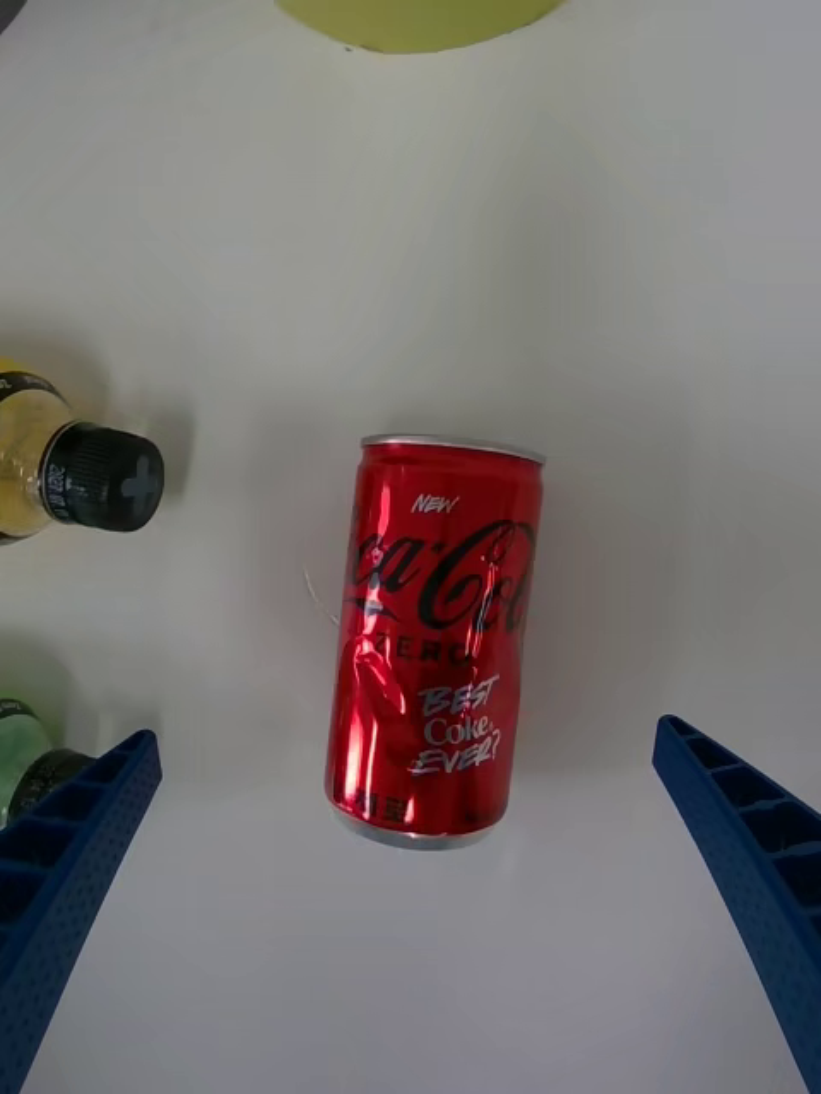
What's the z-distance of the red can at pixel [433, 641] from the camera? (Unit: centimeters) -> 16.5cm or so.
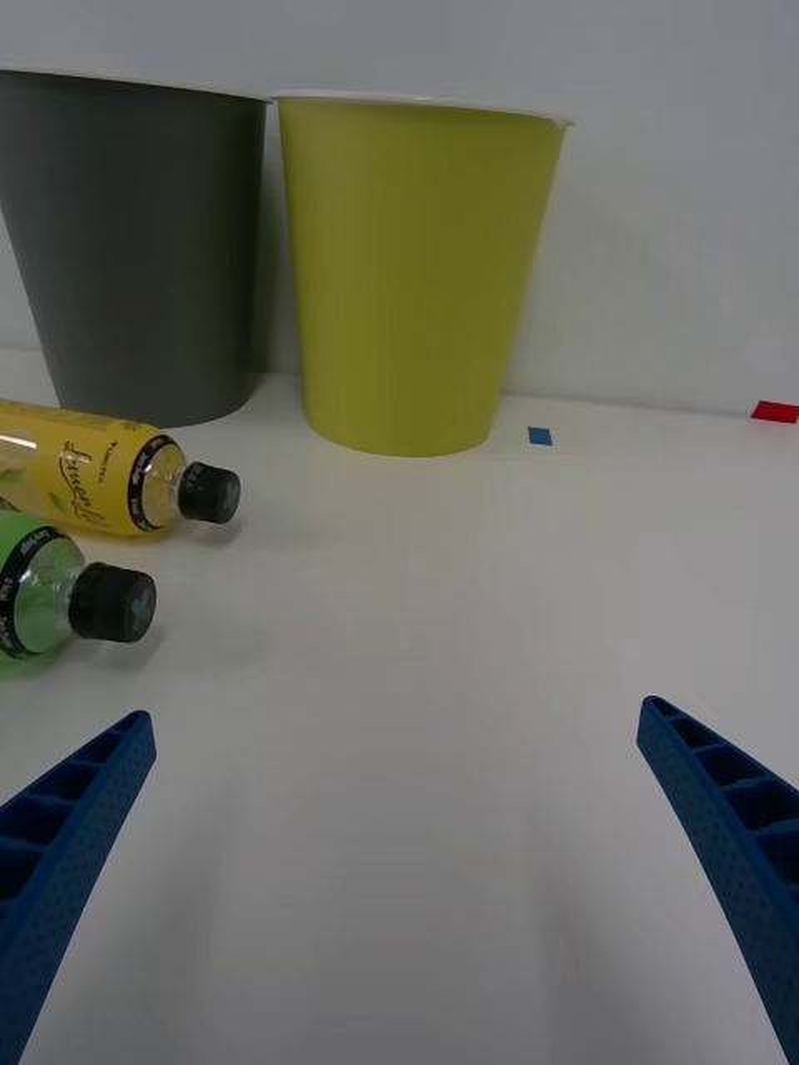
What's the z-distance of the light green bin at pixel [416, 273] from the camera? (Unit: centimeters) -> 42.3cm or so.
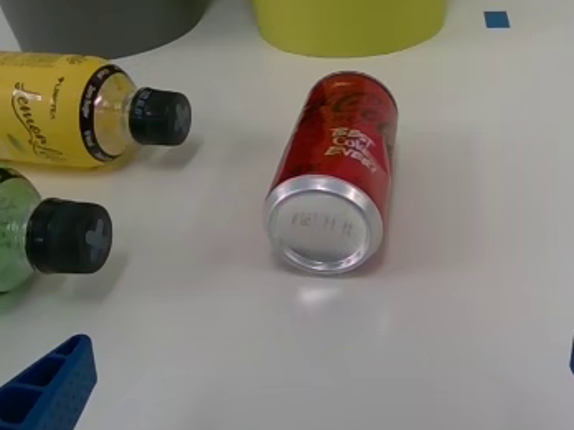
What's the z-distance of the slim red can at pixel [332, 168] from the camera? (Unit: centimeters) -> 26.9cm or so.
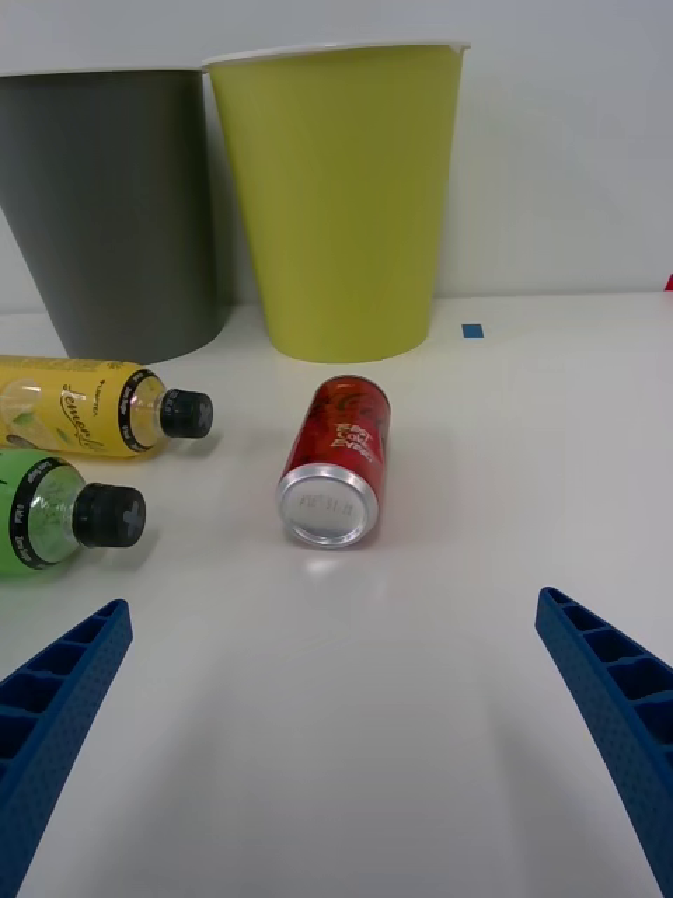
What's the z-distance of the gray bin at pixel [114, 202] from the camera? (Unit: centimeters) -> 42.6cm or so.
